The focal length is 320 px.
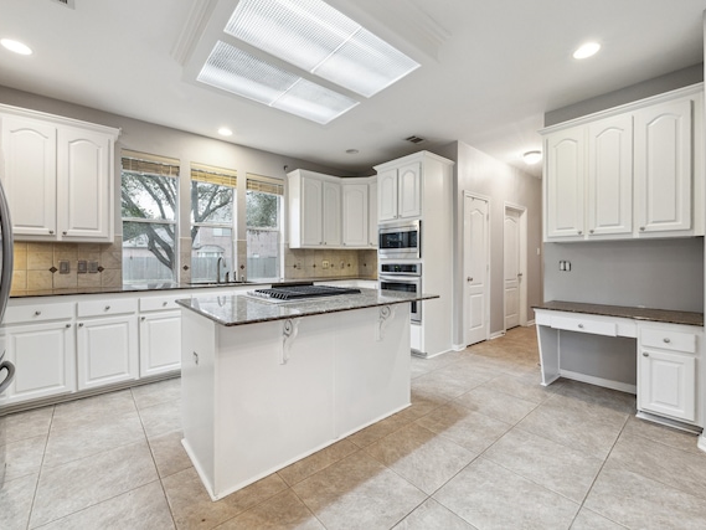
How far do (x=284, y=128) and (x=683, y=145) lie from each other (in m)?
3.73

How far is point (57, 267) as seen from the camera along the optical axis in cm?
317

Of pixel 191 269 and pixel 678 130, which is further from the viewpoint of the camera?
pixel 191 269

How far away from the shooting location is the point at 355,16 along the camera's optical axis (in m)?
1.93

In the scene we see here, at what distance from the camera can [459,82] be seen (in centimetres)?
298

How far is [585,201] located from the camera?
3071 millimetres

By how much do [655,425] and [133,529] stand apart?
346 centimetres

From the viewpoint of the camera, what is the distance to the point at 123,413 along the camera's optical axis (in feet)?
8.58

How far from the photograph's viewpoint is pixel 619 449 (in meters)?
2.19

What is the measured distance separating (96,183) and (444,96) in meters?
3.56

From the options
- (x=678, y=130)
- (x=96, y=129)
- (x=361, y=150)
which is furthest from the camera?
(x=361, y=150)

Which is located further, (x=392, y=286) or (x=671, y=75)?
(x=392, y=286)

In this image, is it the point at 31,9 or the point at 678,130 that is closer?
the point at 31,9

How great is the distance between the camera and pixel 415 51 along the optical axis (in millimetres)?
2270

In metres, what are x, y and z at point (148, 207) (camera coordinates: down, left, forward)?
(-0.68, 2.44, 3.80)

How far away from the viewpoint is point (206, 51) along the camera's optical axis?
7.12ft

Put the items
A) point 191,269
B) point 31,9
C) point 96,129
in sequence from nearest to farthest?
point 31,9, point 96,129, point 191,269

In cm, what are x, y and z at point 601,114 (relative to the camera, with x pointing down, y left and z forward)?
(-134, -221, 294)

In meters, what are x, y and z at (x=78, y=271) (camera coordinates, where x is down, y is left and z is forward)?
(0.06, 2.83, 3.27)

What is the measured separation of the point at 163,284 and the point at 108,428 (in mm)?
1620

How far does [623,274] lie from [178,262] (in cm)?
480

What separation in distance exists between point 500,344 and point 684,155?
3.02m

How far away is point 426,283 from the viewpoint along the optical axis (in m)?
4.14
